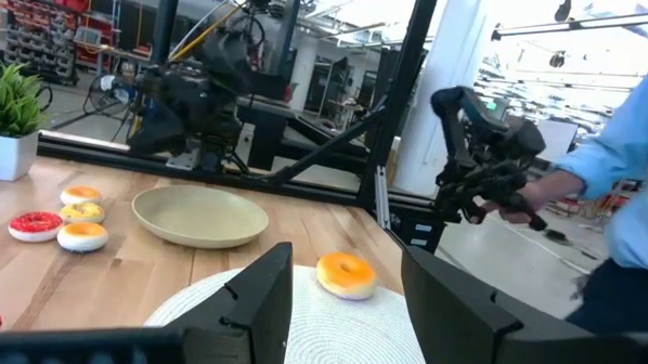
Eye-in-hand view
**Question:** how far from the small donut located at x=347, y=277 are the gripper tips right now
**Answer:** The gap is 0.32 metres.

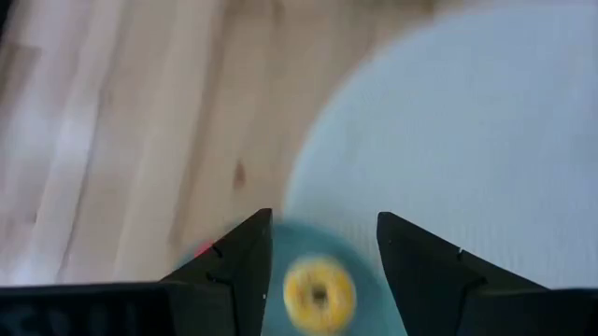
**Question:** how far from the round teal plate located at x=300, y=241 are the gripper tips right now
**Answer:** The gap is 0.12 metres.

